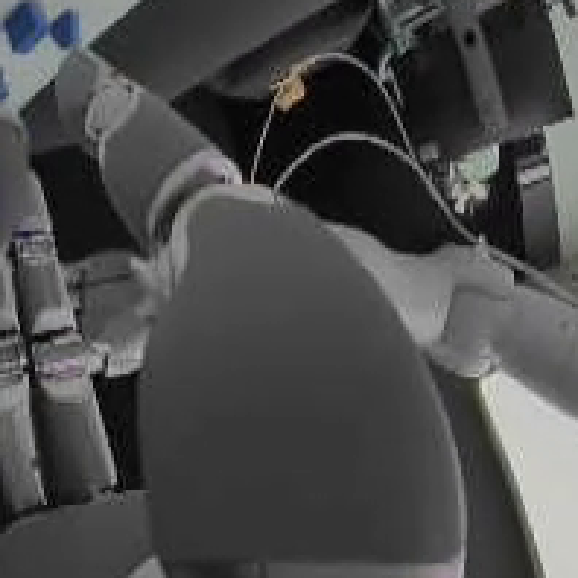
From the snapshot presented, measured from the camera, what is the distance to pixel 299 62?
54.31 inches

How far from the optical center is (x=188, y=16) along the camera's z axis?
0.344 meters

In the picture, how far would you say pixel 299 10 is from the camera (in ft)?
1.839

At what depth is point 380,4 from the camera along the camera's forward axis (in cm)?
107.3

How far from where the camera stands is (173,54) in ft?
1.436

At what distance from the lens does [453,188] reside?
7.199ft

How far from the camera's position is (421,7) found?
3.510 feet
